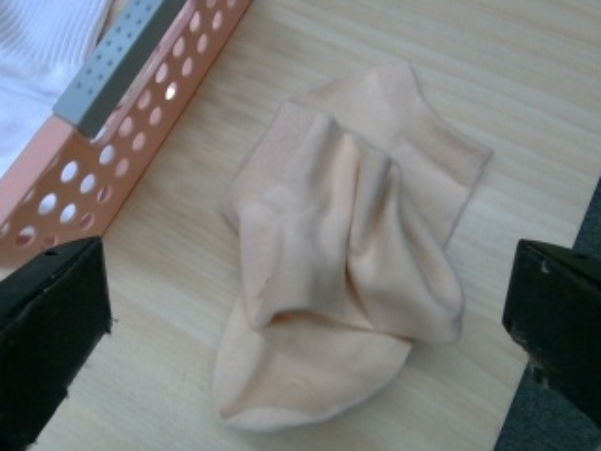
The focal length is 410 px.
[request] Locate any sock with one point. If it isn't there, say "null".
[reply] (346, 245)
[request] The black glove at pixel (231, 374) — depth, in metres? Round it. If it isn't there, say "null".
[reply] null
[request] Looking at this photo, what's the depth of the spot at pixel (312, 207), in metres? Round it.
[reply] It's 0.18 metres away.
